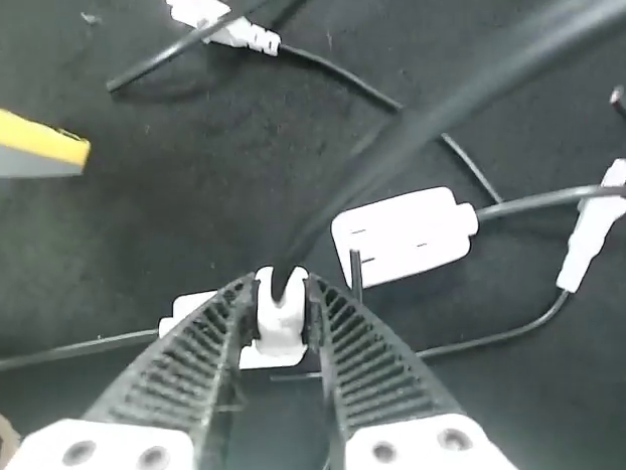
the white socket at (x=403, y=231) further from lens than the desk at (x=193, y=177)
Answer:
nope
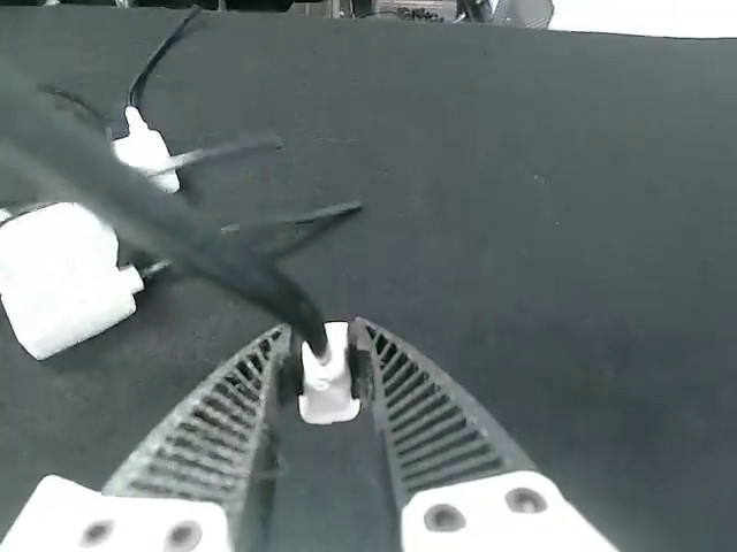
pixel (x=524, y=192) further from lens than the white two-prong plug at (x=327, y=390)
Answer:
yep
